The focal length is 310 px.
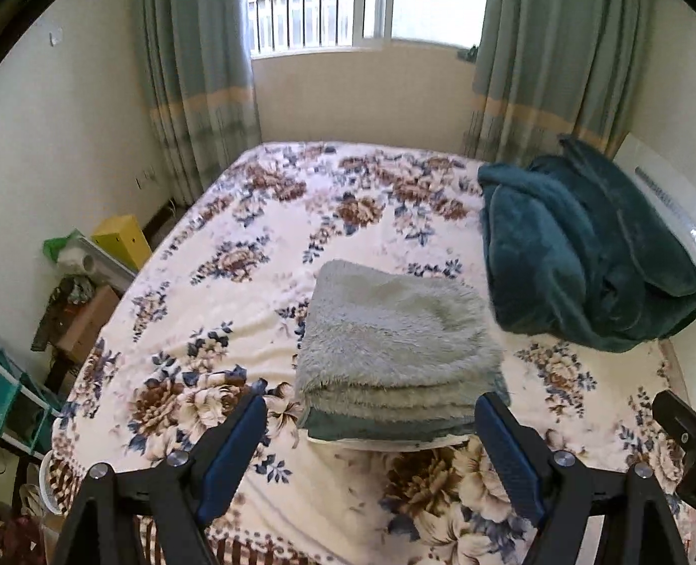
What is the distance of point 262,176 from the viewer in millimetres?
1171

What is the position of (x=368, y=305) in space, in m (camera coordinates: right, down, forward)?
(0.030, 0.035, 0.462)

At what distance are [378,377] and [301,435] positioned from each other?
9.87 inches

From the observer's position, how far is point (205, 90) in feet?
4.533

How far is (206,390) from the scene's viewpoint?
56.5cm

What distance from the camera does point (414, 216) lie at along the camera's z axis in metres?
0.958

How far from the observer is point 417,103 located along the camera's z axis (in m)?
1.345

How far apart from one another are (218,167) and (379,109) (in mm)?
1013

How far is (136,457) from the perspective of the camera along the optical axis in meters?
0.458

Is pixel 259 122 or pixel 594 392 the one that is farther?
pixel 259 122

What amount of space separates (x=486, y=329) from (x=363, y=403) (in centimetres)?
20.6

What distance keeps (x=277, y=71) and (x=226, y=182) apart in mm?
754

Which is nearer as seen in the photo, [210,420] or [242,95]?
[210,420]

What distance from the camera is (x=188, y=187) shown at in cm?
185.0

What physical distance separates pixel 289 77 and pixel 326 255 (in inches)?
46.85

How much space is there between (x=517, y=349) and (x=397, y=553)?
20.34 inches

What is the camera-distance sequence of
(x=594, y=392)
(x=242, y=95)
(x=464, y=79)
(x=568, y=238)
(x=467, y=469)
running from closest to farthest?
(x=467, y=469) < (x=594, y=392) < (x=568, y=238) < (x=464, y=79) < (x=242, y=95)

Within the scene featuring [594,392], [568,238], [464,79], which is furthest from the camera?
[464,79]

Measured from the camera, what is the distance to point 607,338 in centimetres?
60.2

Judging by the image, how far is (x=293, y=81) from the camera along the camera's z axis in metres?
1.388

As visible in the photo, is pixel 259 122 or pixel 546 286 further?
pixel 259 122

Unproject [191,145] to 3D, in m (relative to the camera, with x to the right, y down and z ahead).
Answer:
(-0.966, -0.861, 1.610)

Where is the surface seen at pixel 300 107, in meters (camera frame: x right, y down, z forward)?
(-0.272, -0.959, 1.489)
